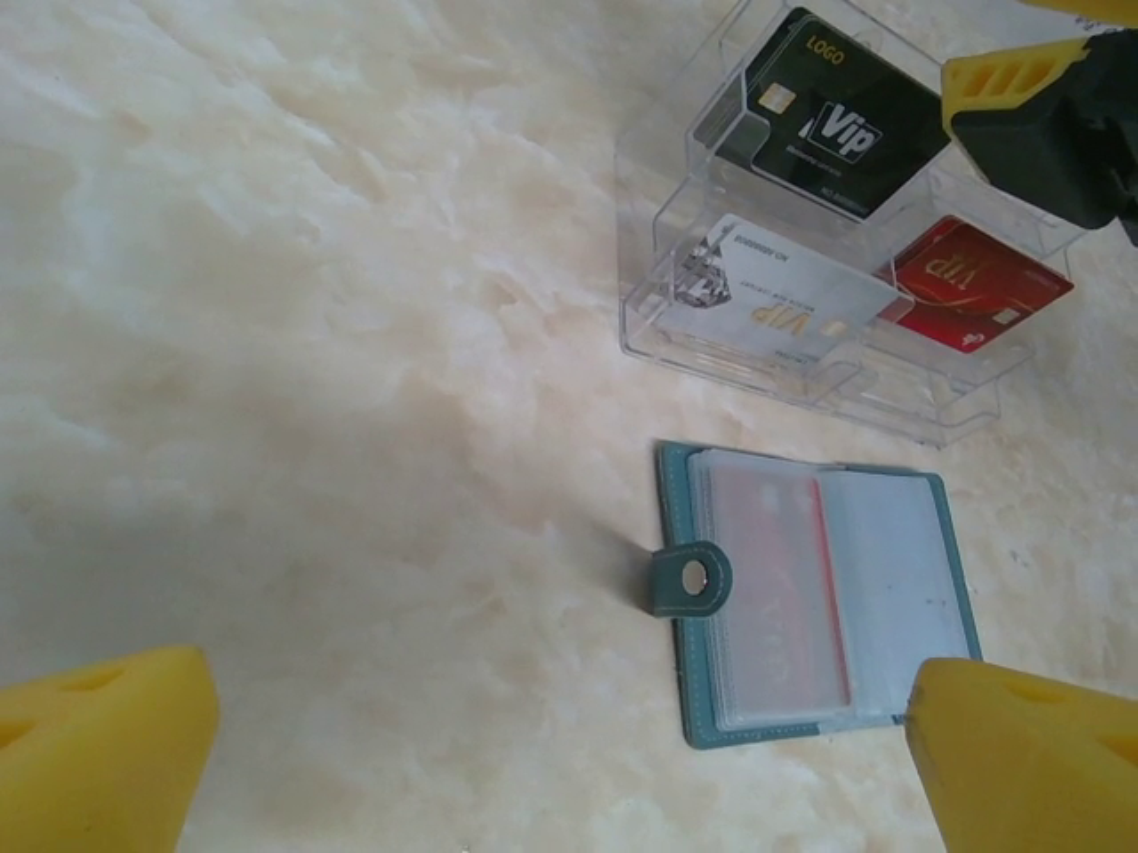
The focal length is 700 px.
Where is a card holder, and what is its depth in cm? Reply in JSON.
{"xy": [788, 587], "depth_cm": 25.4}
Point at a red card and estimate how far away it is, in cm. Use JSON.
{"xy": [973, 285], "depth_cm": 30.0}
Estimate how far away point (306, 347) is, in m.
0.205
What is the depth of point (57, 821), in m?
0.067
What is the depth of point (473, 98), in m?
0.273
